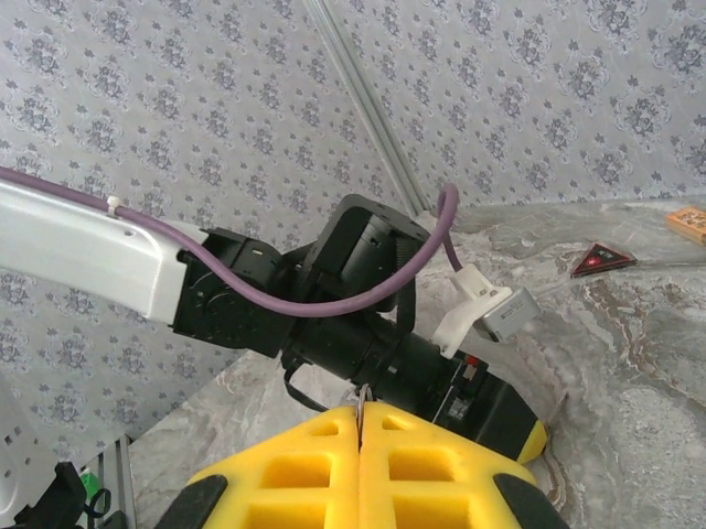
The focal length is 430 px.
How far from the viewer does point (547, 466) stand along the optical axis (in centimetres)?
32.1

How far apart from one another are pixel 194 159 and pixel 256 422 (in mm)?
460

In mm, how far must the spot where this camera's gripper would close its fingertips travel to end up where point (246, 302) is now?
190

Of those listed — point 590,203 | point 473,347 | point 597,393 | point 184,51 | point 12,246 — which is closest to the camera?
point 12,246

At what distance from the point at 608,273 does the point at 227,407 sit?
1.744ft

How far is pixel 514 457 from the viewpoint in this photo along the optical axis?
29.1cm

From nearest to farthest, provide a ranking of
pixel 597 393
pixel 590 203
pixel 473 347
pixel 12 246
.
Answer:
1. pixel 12 246
2. pixel 597 393
3. pixel 473 347
4. pixel 590 203

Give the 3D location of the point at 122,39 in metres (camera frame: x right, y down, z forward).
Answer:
(-0.370, -0.361, 0.681)

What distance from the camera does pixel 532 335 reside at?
44.8 cm

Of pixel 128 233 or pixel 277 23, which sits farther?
pixel 277 23

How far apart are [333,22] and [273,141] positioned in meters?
0.267

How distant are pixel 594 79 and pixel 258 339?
544mm

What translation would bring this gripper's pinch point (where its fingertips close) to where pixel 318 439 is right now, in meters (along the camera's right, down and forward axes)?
(-0.007, -0.005, -0.018)

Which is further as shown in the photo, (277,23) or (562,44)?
(277,23)

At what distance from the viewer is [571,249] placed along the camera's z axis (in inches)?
21.39

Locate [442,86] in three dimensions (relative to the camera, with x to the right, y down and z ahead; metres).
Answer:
(0.154, -0.311, 0.747)

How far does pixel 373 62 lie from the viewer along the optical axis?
0.842 m

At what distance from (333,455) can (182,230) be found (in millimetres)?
243

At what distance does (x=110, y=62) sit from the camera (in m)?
0.676

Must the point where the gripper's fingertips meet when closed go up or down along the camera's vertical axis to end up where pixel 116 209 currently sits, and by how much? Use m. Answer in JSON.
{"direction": "up", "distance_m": 0.071}

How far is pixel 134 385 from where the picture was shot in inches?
28.40

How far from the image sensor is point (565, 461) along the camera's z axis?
317 millimetres

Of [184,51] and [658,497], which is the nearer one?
[658,497]

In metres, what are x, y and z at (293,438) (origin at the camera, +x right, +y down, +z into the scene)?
(-0.011, 0.031, 0.076)

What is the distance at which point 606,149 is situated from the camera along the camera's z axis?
59.2 cm

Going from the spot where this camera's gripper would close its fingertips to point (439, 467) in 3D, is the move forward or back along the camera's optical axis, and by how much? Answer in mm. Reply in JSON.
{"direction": "back", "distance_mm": 22}

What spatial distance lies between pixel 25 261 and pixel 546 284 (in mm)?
496
